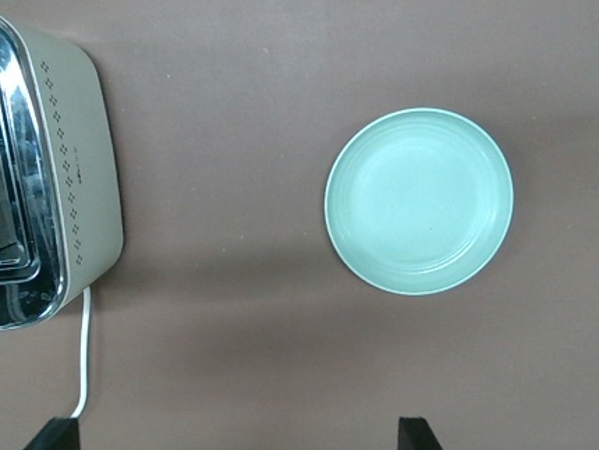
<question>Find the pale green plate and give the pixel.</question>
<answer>(419,199)</answer>
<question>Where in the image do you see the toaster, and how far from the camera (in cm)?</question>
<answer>(63,163), 42.5 cm</answer>
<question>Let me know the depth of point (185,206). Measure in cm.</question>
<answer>58.9 cm</answer>
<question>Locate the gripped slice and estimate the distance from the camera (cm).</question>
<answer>not visible</answer>
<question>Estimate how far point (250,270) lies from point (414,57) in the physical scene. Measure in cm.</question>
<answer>28.9 cm</answer>
